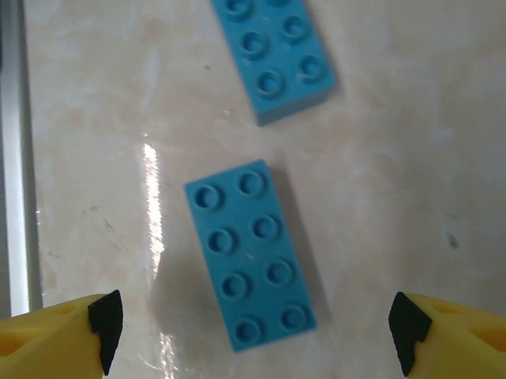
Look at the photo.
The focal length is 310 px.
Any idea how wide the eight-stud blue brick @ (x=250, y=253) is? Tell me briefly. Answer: I'd estimate 3.1 cm.
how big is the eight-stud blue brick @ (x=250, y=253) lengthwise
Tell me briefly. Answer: Estimated 6.3 cm.
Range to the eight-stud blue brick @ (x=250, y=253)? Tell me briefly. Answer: Approximately 11.1 cm.
